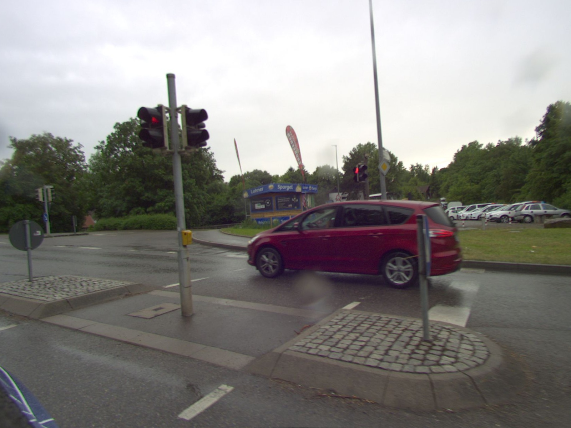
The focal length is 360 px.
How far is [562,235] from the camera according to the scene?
13.6 metres

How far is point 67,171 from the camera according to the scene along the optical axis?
165ft

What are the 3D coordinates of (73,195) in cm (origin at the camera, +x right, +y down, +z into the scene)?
(-2701, -231, 4666)

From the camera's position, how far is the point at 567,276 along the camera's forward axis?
7130mm

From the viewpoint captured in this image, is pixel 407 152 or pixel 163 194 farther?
pixel 163 194

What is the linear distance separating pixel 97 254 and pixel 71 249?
3283mm

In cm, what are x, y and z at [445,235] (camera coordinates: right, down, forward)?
(273, 36, 598)

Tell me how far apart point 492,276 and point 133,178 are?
131ft

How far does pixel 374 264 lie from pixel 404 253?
0.57 meters

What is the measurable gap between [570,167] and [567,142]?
2089 millimetres

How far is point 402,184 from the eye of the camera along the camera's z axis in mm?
11361

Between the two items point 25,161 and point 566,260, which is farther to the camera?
point 25,161

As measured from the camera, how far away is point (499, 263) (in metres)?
5.66

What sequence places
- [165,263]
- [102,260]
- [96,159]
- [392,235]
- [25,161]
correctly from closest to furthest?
[392,235] → [165,263] → [102,260] → [25,161] → [96,159]

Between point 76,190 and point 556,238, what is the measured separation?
47.7 m

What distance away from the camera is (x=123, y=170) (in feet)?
143

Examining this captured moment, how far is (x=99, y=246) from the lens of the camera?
59.0ft

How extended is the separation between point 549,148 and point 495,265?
37296 mm

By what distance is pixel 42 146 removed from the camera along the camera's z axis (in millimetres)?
50164

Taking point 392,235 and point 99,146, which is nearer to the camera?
point 392,235

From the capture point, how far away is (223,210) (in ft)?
176

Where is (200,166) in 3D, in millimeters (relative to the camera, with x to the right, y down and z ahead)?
(-10341, -5568, 43705)

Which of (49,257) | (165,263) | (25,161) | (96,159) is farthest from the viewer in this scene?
(96,159)
